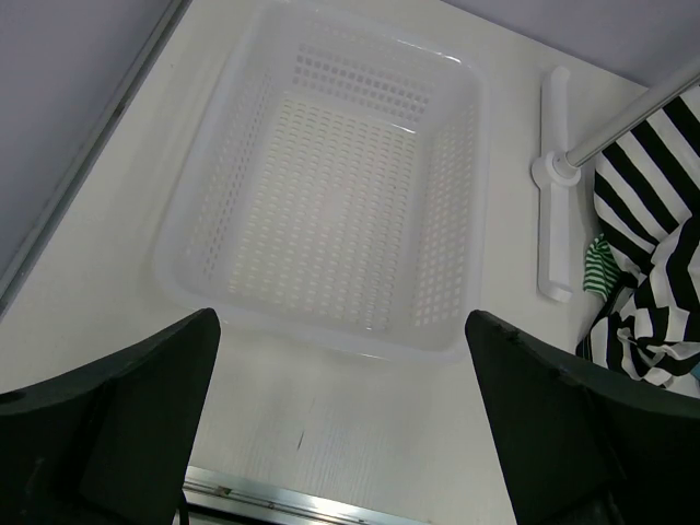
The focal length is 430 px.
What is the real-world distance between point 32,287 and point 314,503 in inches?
12.65

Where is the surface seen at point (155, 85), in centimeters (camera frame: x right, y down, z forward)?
(-22.4, -20.7, 48.4)

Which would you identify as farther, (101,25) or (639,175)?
(639,175)

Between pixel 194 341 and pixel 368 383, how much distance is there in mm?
320

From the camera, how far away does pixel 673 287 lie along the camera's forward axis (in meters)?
0.452

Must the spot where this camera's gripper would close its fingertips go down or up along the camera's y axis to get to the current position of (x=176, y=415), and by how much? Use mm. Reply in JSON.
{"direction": "down", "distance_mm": 20}

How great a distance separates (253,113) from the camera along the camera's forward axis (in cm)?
46.2

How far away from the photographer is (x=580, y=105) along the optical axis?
65.0 cm

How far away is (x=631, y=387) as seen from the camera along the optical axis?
82 millimetres

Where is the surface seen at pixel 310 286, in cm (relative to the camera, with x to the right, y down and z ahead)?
(-4.3, 2.0, 44.2)

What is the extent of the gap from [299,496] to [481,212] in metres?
0.307

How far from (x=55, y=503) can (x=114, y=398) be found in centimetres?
1.9

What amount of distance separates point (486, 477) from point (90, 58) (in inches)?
23.49

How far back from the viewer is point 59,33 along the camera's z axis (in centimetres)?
39.8

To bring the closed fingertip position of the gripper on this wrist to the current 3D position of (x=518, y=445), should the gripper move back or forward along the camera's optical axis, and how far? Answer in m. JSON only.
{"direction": "back", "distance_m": 0.041}

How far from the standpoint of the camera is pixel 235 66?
0.399 meters

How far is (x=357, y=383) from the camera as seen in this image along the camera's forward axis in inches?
16.62

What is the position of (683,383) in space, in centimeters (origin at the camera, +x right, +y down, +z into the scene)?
(40.2, 14.2, 51.2)

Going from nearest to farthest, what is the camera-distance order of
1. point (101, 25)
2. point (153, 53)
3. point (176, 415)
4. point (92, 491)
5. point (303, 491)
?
point (92, 491)
point (176, 415)
point (303, 491)
point (101, 25)
point (153, 53)

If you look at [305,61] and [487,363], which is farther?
[305,61]

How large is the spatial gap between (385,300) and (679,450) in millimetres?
401

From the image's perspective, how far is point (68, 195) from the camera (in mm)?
421

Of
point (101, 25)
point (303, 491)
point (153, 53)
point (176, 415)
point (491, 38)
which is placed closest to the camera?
point (176, 415)

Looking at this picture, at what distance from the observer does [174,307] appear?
1.334 ft

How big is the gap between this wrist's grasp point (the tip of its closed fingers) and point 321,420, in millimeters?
284

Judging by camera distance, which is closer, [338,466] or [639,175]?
[338,466]

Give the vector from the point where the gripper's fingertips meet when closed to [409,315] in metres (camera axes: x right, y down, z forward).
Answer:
(0.062, 0.031, 0.293)
